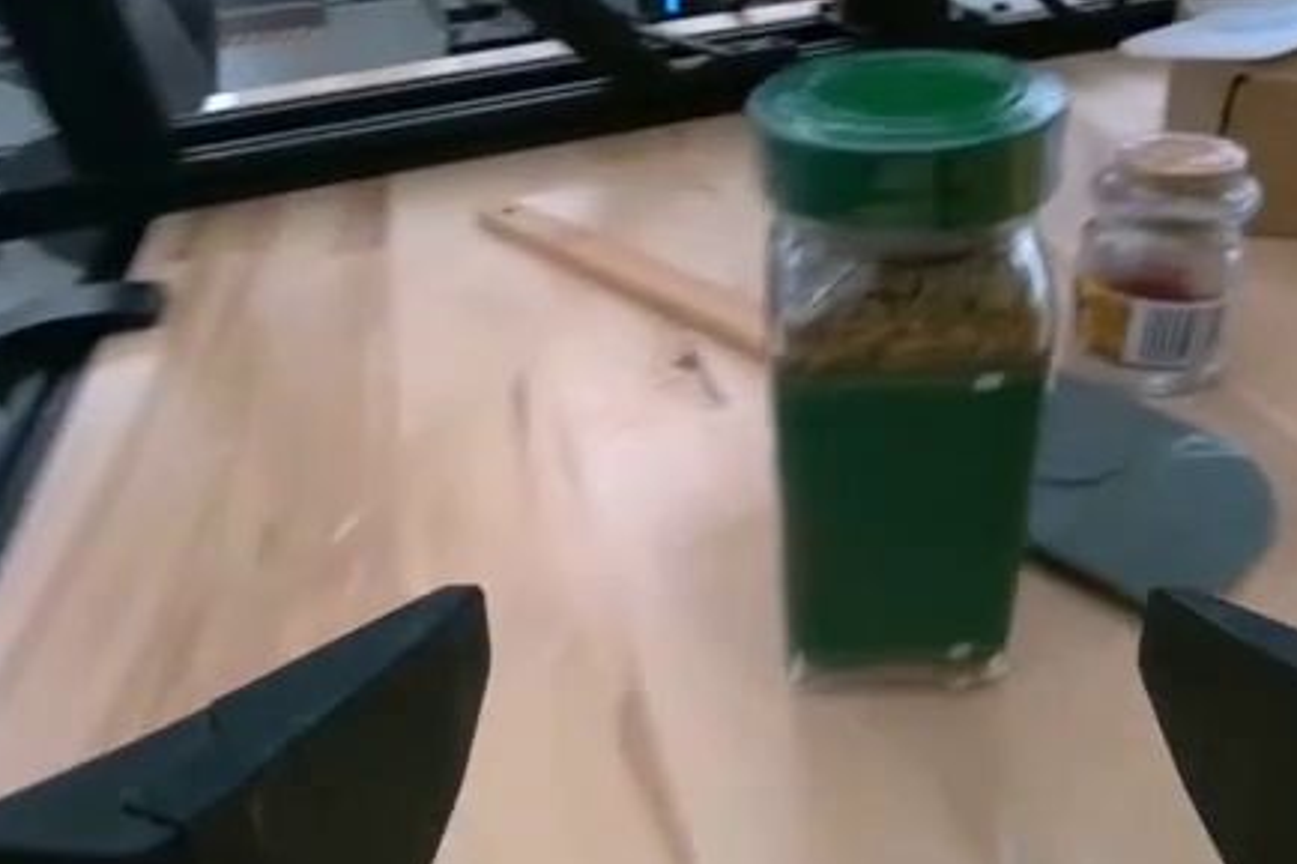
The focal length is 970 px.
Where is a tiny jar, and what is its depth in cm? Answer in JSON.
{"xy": [1175, 189], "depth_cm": 23.5}
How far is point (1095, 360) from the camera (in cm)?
26.6
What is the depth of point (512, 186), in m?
0.412
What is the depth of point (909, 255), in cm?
13.7
